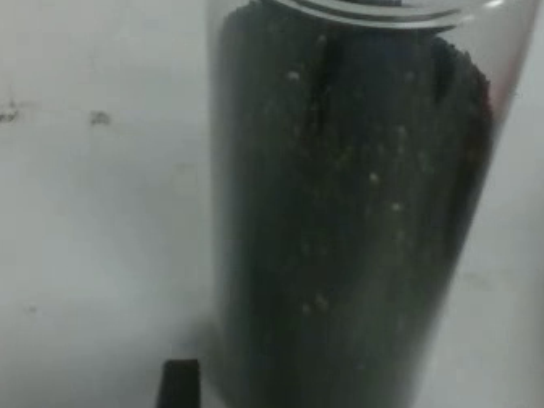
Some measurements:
Judging by eye, the point at x=280, y=277 is 22 cm from the camera.
The point at x=161, y=76 is at a depth of 38 cm.
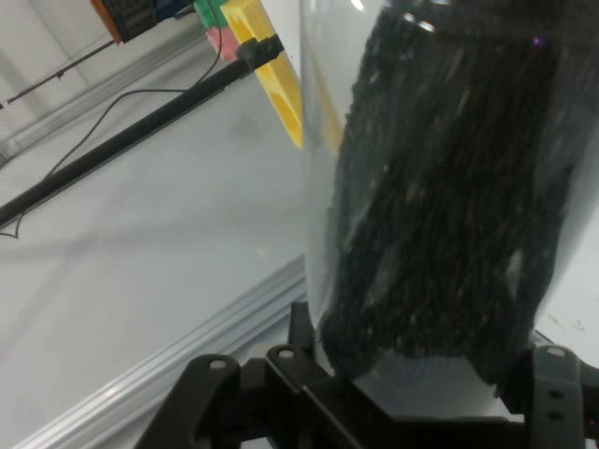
Judging by eye, the point at x=344, y=427 is 10 cm from the camera.
The point at x=5, y=316 is at a depth of 129 cm.
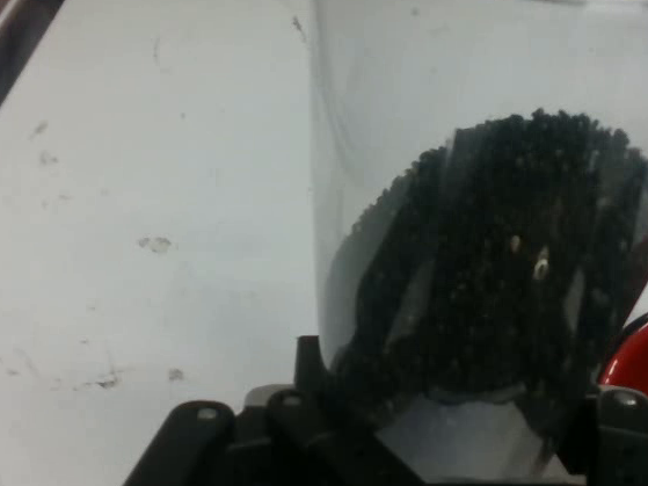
Judging by eye, the point at x=12, y=371 is 37 cm from the camera.
The point at x=221, y=348 is at a depth of 37 cm.
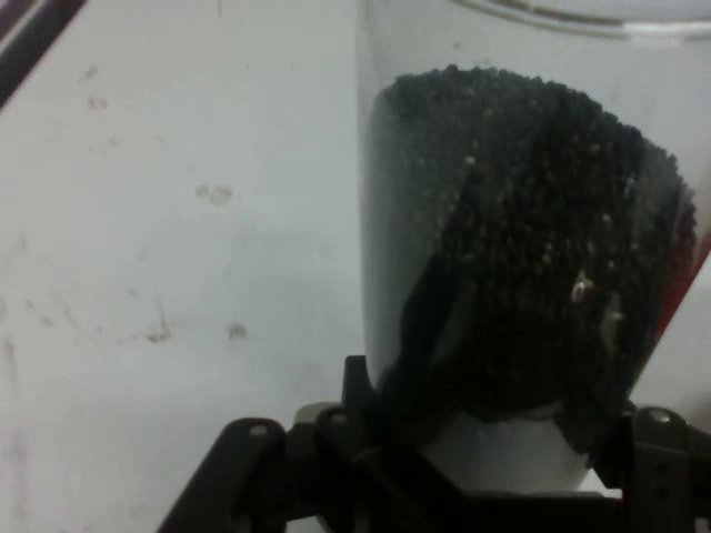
Judging by eye, the point at x=249, y=317 is 31 cm from the camera.
The point at x=196, y=180 is at a depth of 37 cm.
